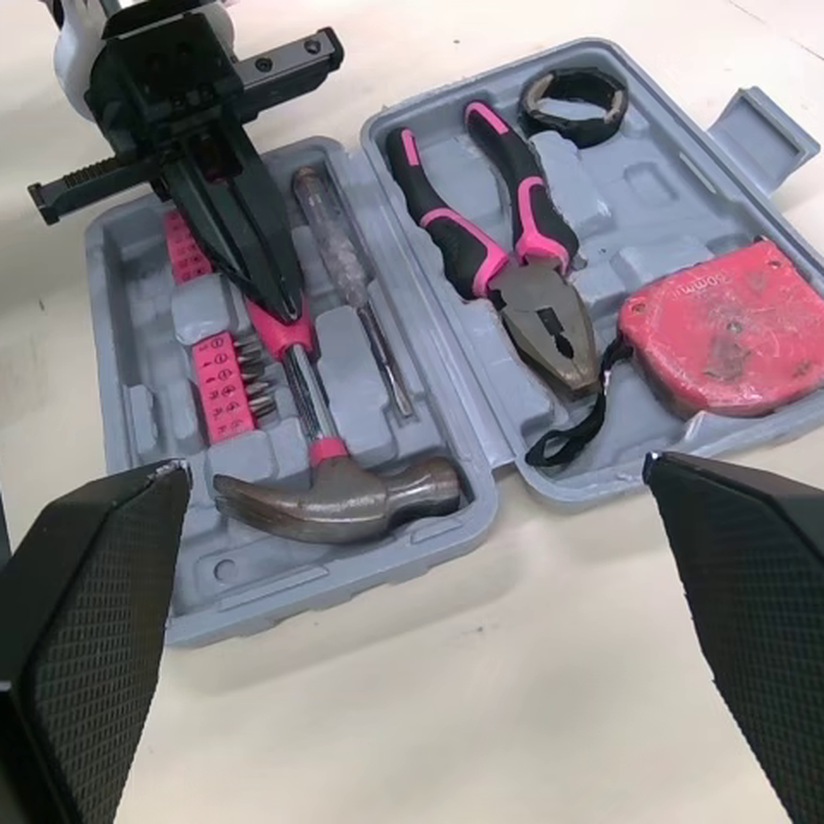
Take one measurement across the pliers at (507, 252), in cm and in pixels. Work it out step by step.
Actual size ~ 4.8 cm
Opposite edges: (448, 281), (567, 224)
Size in the image = sqrt((567 - 448)**2 + (281 - 224)**2) = 132 px
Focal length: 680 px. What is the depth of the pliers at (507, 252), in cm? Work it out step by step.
Distance = focal length * actual size / size in the image = 680 * 4.8 / 132 = 24.7 cm
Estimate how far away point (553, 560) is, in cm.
19.9
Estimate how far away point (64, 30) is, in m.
0.225
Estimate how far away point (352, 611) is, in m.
0.203
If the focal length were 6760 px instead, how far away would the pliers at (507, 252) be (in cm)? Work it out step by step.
Distance = focal length * actual size / size in the image = 6760 * 4.8 / 132 = 245.8 cm
